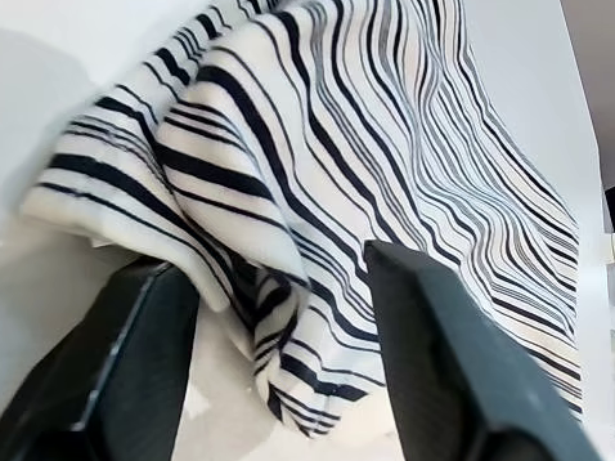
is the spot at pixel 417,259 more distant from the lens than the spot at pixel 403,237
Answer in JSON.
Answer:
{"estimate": false}
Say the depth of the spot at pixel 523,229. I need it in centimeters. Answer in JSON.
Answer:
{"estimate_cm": 27.3}
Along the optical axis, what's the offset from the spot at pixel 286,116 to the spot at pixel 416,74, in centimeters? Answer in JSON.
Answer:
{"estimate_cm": 8.6}
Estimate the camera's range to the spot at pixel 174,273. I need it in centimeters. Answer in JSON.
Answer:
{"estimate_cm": 7.3}
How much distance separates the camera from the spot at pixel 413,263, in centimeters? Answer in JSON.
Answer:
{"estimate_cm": 7.6}
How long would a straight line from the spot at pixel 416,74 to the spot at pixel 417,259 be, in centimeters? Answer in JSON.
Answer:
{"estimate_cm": 14.5}
